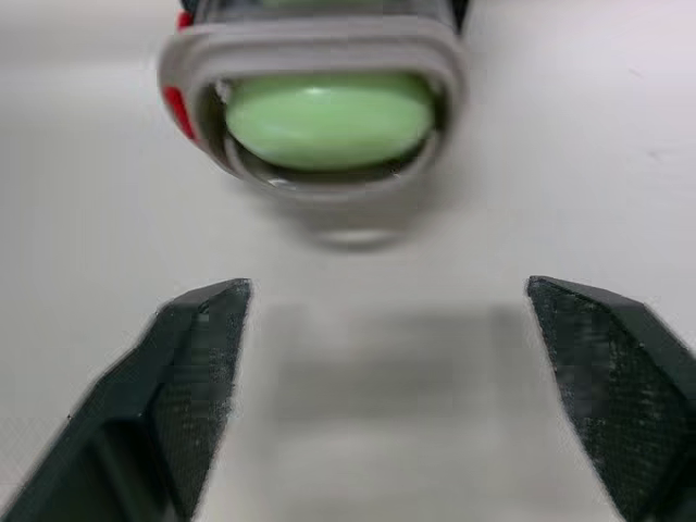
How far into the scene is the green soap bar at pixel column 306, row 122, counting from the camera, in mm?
Around 86 millimeters.
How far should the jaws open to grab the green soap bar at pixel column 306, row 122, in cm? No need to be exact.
I'd put it at 2 centimeters.
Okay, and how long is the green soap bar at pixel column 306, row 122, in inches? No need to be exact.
I make the green soap bar at pixel column 306, row 122 about 2 inches.
